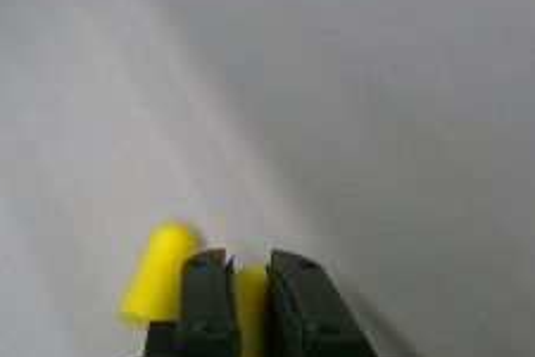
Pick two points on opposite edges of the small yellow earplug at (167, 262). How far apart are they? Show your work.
Actual size ≈ 2.2 cm
Edges: (140, 327), (184, 225)
Size in the image = √((184 − 140)² + (327 − 225)²) = 111 px
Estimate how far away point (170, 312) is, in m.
0.091
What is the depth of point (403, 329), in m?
0.108
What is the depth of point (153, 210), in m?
0.130
